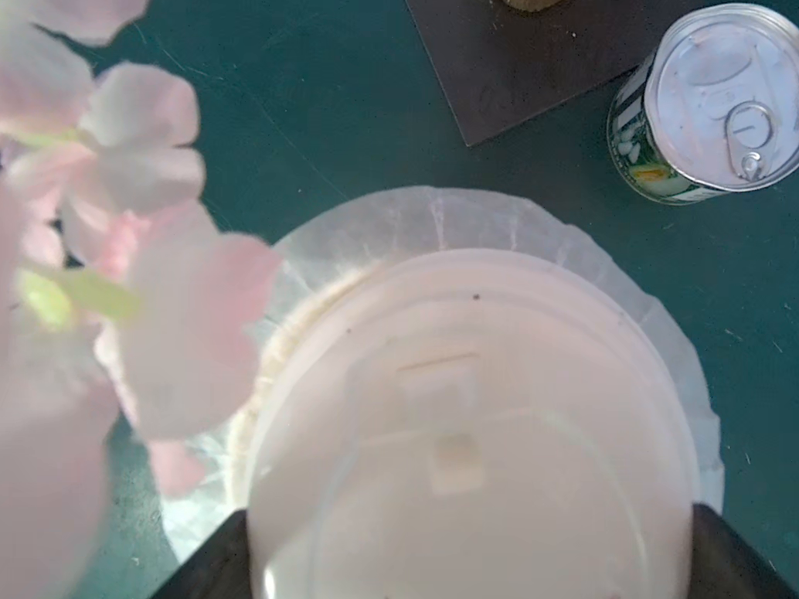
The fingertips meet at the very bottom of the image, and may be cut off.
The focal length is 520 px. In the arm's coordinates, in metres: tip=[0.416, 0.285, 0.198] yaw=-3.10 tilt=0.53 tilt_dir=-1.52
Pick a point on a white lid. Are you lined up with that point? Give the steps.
White lid: pixel (475, 479)
Spot straight below the gripper: (457, 559)
Gap right in the image ≈ 0.004 m
Gap up in the image ≈ 0.016 m
Image right, in the arm's axes = (cos(yaw), sin(yaw)) = (cos(-3.10), sin(-3.10)) = (-0.999, -0.042)
Image up, in the arm's axes = (-sin(yaw), cos(yaw)) = (0.042, -0.999)
Move = gap right × image right + gap up × image up = 0.004 × (-0.999, -0.042) + 0.016 × (0.042, -0.999) = (-0.003, -0.016) m
New position = tip + move = (0.416, 0.285) + (-0.003, -0.016) = (0.413, 0.269) m
Distance to move = √((-0.003)² + (-0.016)²) = 0.016 m
Lined up (within 0.02 m)? 0.016 < 0.02, so yes
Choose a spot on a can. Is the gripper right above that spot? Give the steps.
Can: pixel (712, 118)
Spot straight below the gripper: (457, 559)
Gap right in the image ≈ 0.108 m
Gap up in the image ≈ 0.117 m
Image right, in the arm's axes = (cos(yaw), sin(yaw)) = (cos(-3.10), sin(-3.10)) = (-0.999, -0.042)
Image up, in the arm's axes = (-sin(yaw), cos(yaw)) = (0.042, -0.999)
Move = gap right × image right + gap up × image up = 0.108 × (-0.999, -0.042) + 0.117 × (0.042, -0.999) = (-0.103, -0.121) m
New position = tip + move = (0.416, 0.285) + (-0.103, -0.121) = (0.313, 0.164) m
Distance to move = √((-0.103)² + (-0.121)²) = 0.159 m
Lined up (within 0.02 m)? 0.159 ≥ 0.02, so no
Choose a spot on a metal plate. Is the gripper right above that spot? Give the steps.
Metal plate: pixel (511, 60)
Spot straight below the gripper: (457, 559)
Gap right in the image ≈ 0.028 m
Gap up in the image ≈ 0.166 m
Image right, in the arm's axes = (cos(yaw), sin(yaw)) = (cos(-3.10), sin(-3.10)) = (-0.999, -0.042)
Image up, in the arm's axes = (-sin(yaw), cos(yaw)) = (0.042, -0.999)
Move = gap right × image right + gap up × image up = 0.028 × (-0.999, -0.042) + 0.166 × (0.042, -0.999) = (-0.021, -0.167) m
New position = tip + move = (0.416, 0.285) + (-0.021, -0.167) = (0.395, 0.118) m
Distance to move = √((-0.021)² + (-0.167)²) = 0.168 m
Lined up (within 0.02 m)? 0.168 ≥ 0.02, so no
